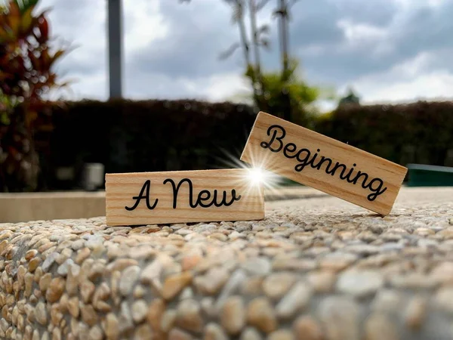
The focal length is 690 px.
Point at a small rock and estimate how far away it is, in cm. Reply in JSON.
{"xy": [359, 282], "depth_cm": 25.2}
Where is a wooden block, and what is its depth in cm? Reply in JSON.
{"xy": [324, 163], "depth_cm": 31.6}
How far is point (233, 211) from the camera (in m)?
0.314
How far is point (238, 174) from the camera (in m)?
0.315
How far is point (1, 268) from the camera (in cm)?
30.7
